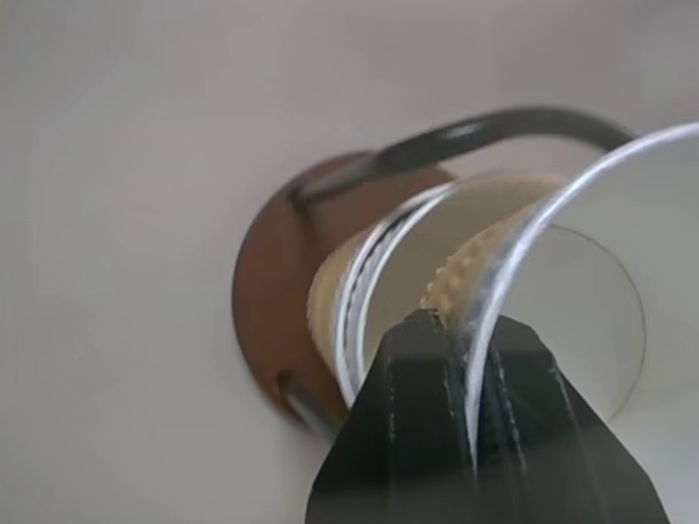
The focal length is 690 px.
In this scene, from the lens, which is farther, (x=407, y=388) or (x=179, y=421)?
(x=179, y=421)

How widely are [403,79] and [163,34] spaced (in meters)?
0.085

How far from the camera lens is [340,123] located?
246mm

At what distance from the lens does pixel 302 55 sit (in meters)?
0.244

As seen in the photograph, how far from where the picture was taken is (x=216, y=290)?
0.776 feet

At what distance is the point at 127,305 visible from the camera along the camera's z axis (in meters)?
0.230

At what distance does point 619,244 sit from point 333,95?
13.6 cm

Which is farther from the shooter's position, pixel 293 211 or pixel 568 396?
pixel 293 211

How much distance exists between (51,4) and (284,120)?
0.084 metres

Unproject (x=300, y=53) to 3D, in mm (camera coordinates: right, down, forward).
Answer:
(-17, -73, 244)

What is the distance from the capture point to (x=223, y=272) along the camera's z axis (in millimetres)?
237

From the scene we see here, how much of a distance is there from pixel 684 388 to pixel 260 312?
139 millimetres

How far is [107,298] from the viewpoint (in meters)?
0.229

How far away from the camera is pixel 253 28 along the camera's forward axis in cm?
24.1

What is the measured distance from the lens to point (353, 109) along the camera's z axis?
9.73 inches

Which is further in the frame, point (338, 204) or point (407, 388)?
point (338, 204)

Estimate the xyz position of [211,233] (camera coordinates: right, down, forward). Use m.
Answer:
(-0.046, -0.009, 0.236)

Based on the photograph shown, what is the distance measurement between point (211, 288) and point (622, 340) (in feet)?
0.447

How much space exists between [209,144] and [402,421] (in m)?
0.187

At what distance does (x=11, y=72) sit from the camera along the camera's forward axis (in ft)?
0.741

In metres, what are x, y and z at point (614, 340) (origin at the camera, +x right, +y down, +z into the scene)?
(0.062, 0.018, 0.158)
